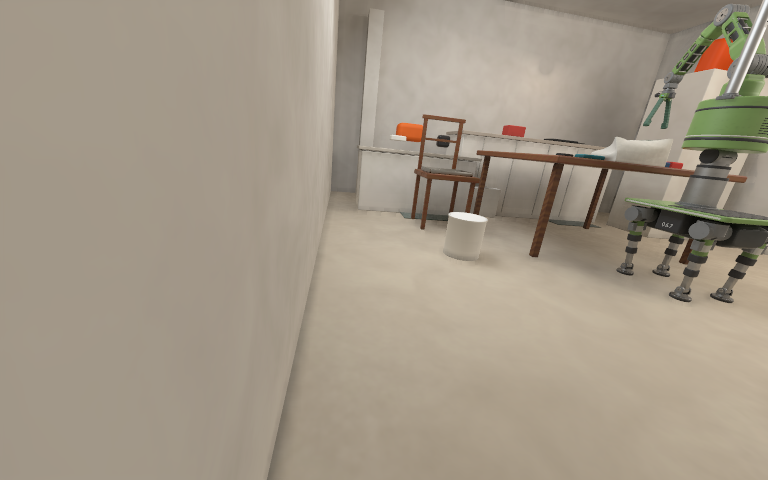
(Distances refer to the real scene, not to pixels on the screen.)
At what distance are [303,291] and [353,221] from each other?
156.2cm

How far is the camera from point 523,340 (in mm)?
1159

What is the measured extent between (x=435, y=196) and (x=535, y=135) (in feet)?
7.399

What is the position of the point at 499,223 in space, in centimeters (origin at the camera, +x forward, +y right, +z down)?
(320.1, 127.7, -18.2)

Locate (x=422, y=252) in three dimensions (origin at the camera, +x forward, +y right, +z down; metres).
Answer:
(2.035, 0.271, 0.088)

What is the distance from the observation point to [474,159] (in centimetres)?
309.2

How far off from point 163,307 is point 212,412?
0.163 m

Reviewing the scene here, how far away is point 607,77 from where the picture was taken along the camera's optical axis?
4.146 meters

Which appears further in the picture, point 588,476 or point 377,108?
point 377,108

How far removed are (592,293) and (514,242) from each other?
2.984ft

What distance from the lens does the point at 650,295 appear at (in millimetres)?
1721

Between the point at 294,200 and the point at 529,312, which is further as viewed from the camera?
the point at 529,312

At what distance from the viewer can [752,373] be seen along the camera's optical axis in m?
1.106

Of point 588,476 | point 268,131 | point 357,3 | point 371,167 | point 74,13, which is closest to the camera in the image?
point 74,13

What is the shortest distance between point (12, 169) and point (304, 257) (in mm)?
1014

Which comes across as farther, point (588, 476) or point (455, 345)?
point (455, 345)

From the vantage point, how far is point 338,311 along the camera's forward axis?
1.222 meters

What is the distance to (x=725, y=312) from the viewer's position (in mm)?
1601

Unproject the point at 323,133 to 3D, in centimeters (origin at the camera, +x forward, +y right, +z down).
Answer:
(182.9, -38.2, -67.3)

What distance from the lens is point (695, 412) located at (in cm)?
89.2

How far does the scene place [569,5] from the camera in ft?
11.876

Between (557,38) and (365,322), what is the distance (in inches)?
186.56

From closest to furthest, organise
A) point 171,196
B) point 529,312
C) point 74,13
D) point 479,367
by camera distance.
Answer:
point 74,13 < point 171,196 < point 479,367 < point 529,312
